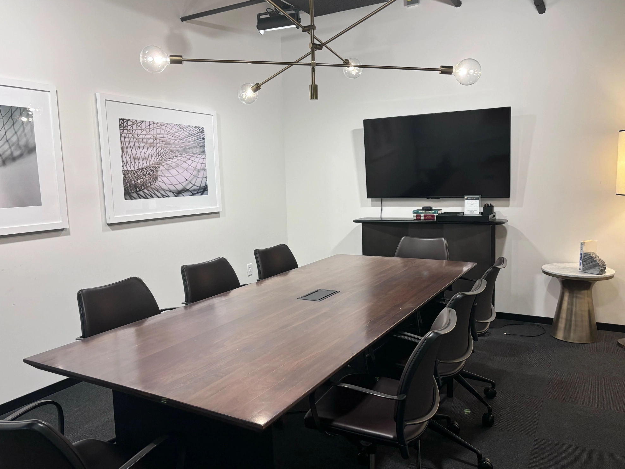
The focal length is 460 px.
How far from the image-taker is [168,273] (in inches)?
170

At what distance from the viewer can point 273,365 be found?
179cm

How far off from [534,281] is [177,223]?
11.5ft

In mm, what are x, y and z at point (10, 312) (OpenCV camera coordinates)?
(-2061, 535, 3147)

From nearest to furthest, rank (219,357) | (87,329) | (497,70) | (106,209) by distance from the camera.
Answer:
(219,357)
(87,329)
(106,209)
(497,70)

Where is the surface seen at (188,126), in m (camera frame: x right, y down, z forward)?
(-1.21, -1.05, 4.47)

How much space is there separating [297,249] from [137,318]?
3.34 meters

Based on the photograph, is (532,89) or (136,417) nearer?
(136,417)

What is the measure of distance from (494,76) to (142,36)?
3.29 m

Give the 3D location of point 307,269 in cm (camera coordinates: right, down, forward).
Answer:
(-4, 28, 363)

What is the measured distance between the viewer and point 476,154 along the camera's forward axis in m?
4.54

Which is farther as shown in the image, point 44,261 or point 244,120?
point 244,120

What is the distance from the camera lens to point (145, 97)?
4050 millimetres

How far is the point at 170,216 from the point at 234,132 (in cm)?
131

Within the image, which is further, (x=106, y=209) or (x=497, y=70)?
(x=497, y=70)

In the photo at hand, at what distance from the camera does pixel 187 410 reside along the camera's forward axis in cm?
151

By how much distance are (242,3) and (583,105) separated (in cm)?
328

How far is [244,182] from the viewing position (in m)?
5.23

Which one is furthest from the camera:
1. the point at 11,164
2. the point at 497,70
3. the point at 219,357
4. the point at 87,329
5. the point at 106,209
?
the point at 497,70

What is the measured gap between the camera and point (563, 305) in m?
4.05

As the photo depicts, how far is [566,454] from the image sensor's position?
7.92ft

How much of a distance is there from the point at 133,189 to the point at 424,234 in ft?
9.30

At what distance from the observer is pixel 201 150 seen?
182 inches
